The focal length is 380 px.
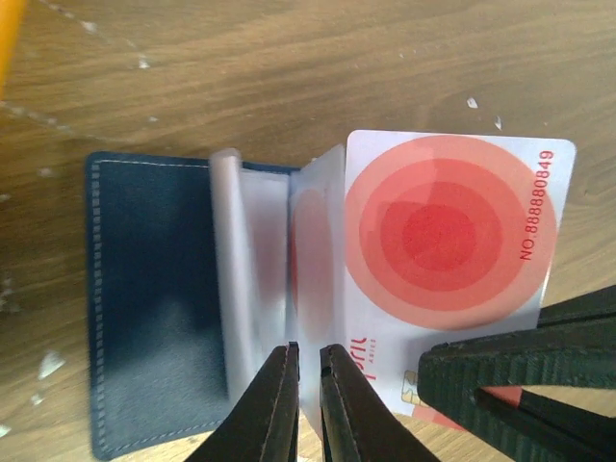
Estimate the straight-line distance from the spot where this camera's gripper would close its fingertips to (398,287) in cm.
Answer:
3.4

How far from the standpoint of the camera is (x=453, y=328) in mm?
105

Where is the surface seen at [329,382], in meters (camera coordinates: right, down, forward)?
(0.005, 0.031, 0.079)

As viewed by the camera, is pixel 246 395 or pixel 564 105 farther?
pixel 564 105

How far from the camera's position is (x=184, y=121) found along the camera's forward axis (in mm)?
150

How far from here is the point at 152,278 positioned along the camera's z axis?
141 millimetres

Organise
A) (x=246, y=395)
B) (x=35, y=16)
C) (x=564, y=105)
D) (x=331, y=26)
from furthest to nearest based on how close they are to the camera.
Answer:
(x=564, y=105) > (x=331, y=26) > (x=35, y=16) > (x=246, y=395)

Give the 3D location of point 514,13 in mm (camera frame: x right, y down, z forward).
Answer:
(127, -136, 229)

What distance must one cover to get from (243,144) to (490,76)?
0.514ft

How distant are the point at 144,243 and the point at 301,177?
0.065 m

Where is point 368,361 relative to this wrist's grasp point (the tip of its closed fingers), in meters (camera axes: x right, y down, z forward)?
(0.018, 0.005, 0.021)

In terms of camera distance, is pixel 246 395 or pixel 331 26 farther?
pixel 331 26

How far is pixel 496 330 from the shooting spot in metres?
0.102

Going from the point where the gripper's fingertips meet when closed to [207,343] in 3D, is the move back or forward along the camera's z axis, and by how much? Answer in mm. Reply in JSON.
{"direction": "forward", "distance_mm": 52}

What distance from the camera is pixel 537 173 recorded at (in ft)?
0.290

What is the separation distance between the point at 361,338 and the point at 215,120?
4.08 inches

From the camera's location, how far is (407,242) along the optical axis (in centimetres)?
10.3

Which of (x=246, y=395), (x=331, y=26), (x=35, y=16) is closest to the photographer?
(x=246, y=395)

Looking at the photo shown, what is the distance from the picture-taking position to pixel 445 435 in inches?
7.79

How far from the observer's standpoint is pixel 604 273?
0.257 meters

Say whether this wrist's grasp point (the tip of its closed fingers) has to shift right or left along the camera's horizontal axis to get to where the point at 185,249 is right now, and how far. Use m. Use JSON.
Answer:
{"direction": "left", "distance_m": 0.048}

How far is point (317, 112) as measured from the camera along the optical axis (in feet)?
0.570

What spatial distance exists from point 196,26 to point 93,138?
6.2cm

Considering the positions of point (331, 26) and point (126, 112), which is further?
point (331, 26)

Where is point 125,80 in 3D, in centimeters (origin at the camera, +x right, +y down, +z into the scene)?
(-6.9, -5.9, 14.2)

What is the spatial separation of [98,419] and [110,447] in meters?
0.012

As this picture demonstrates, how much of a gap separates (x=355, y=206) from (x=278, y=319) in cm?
7.5
